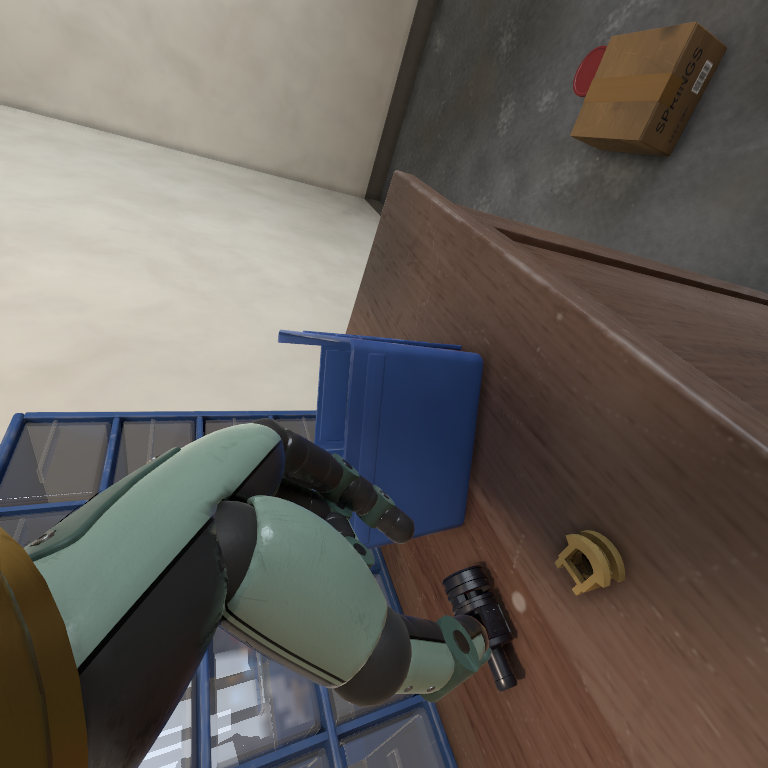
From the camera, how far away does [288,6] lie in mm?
1603

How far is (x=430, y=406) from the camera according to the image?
22.7cm

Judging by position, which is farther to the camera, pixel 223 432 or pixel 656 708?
pixel 656 708

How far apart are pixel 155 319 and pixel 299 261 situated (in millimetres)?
550

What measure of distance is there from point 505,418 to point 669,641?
11.6cm

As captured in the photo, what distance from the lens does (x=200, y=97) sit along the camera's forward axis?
5.552 ft

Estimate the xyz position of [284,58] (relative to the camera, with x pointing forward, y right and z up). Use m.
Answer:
(1.703, -0.429, 1.404)

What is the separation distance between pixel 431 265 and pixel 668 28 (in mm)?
951

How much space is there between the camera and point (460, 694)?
257 millimetres

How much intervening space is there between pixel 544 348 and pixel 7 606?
0.683 ft

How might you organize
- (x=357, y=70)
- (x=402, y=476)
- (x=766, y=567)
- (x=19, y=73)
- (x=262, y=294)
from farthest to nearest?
(x=357, y=70) → (x=19, y=73) → (x=262, y=294) → (x=402, y=476) → (x=766, y=567)

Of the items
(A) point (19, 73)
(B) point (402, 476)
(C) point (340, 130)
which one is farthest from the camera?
(C) point (340, 130)

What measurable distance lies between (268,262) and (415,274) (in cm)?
94.8

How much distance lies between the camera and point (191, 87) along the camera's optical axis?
1662mm

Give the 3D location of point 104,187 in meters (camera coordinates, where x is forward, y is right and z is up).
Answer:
(1.207, -0.854, 0.600)

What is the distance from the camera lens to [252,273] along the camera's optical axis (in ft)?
3.502

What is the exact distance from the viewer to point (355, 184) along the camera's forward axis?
2136 mm

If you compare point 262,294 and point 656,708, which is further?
point 262,294

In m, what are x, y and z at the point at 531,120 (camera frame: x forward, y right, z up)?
(1.254, 0.469, 0.837)

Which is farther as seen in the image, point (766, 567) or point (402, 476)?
point (402, 476)

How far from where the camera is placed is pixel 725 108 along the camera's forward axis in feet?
2.626

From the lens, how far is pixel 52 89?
1531 millimetres

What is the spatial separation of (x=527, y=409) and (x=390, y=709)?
0.750ft
